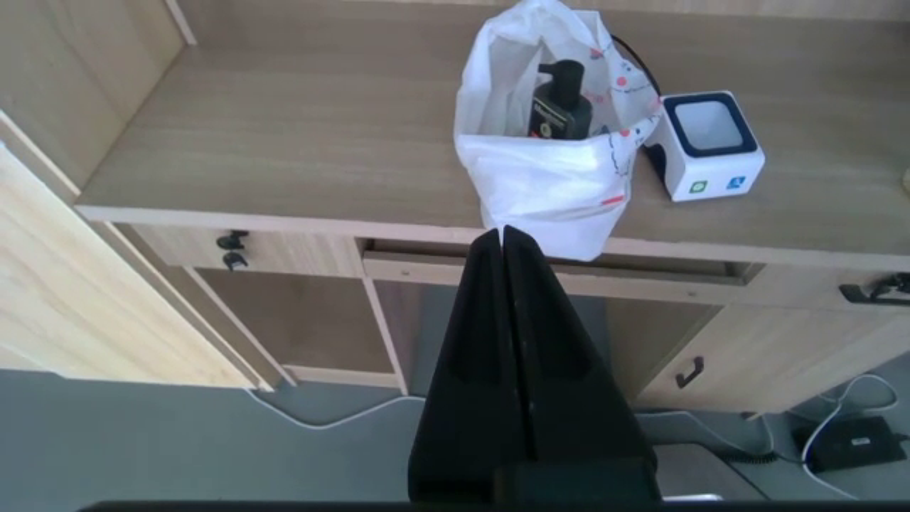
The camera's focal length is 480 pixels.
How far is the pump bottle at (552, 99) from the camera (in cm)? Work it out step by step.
Physical size ≈ 5.5 cm
Edge pixels: (533, 99), (587, 99)
Apparent size = 587 − 533 = 54 px
Distance from the camera = focal length × physical size / apparent size = 480 × 5.5 / 54 = 48.9 cm
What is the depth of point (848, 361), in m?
0.744
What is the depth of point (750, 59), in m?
0.701
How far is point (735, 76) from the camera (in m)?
0.676
